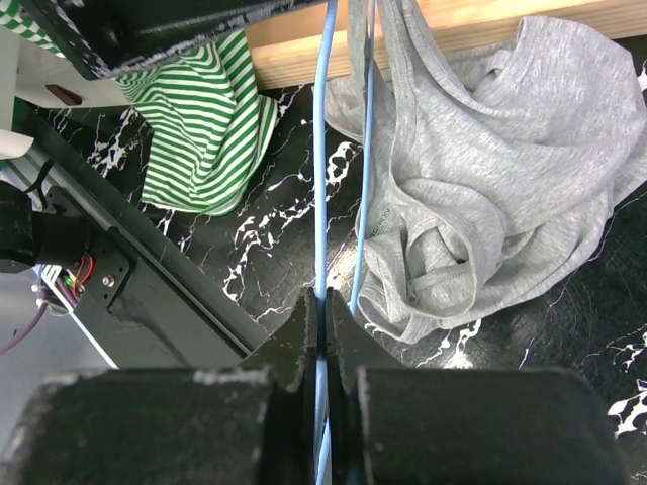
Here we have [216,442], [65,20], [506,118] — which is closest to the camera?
[216,442]

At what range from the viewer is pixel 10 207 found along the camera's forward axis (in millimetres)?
408

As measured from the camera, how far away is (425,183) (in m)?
0.293

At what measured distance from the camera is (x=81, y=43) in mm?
115

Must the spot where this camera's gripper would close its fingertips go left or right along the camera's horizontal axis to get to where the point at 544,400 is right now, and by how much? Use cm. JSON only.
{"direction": "right", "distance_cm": 2.0}

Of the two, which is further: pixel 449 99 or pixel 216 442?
pixel 449 99

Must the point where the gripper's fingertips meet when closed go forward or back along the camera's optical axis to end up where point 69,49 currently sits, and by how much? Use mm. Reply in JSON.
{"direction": "back", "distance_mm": 32}

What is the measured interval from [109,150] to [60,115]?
5.09 inches

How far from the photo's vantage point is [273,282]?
0.403 meters

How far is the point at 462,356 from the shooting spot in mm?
327

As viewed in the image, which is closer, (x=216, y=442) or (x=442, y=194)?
(x=216, y=442)

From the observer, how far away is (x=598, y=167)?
266 millimetres

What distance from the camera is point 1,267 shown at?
419 mm

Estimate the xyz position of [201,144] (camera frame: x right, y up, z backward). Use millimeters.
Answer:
(-134, 108, -420)

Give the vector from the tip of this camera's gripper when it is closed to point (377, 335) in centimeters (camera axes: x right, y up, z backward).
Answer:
(4.7, -6.1, -20.7)

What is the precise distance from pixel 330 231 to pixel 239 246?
0.106 m

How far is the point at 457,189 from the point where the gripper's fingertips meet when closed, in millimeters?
173

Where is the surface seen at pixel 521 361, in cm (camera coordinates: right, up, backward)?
(15.3, -9.0, -31.0)

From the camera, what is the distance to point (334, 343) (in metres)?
0.093

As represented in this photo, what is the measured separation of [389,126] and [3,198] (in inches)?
15.64

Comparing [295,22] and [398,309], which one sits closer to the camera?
[398,309]

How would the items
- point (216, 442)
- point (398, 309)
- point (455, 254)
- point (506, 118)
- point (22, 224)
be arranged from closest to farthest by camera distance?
point (216, 442) < point (506, 118) < point (455, 254) < point (398, 309) < point (22, 224)

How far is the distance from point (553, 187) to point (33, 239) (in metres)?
0.510

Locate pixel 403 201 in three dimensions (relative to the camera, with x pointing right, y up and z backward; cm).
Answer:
(5.9, 3.5, -30.8)

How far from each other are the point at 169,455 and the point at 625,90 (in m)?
0.343

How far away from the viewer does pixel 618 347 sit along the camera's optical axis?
0.287m

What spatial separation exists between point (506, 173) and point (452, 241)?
0.205 ft
